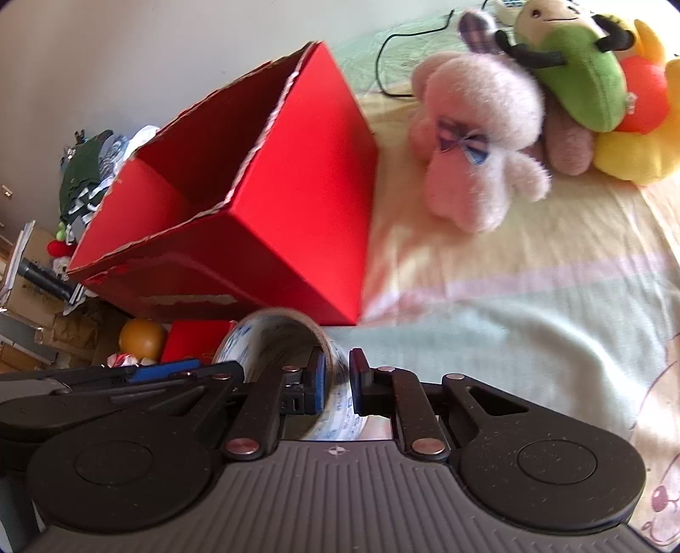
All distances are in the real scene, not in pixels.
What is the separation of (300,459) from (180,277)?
0.167 m

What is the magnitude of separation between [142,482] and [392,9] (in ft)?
2.321

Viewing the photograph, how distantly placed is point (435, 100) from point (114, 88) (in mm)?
882

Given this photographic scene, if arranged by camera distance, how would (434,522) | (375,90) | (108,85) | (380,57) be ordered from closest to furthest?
(434,522), (375,90), (380,57), (108,85)

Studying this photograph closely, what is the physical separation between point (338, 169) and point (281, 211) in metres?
0.078

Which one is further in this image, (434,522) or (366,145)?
(366,145)

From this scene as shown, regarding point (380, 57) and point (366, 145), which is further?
point (380, 57)

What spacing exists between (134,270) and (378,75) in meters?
0.402

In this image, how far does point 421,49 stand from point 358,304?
422mm

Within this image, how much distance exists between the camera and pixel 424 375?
0.178 m

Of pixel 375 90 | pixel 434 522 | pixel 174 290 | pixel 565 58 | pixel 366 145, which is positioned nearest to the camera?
pixel 434 522

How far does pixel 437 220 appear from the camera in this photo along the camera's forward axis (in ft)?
0.745

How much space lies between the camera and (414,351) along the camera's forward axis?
7.42 inches

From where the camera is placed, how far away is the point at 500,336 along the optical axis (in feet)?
0.549

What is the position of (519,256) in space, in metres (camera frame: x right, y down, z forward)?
(0.119, -0.013, 0.184)

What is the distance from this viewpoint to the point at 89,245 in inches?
10.87

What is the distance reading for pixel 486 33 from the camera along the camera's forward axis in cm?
15.2

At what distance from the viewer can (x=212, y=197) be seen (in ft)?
1.315

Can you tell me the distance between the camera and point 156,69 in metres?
0.566

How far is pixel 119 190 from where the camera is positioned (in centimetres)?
31.3

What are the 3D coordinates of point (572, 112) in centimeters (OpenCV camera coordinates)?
(15.0, -10.5, 14.1)

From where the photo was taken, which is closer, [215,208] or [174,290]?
[215,208]

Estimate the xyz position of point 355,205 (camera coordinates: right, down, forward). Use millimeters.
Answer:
(13, -53, 233)
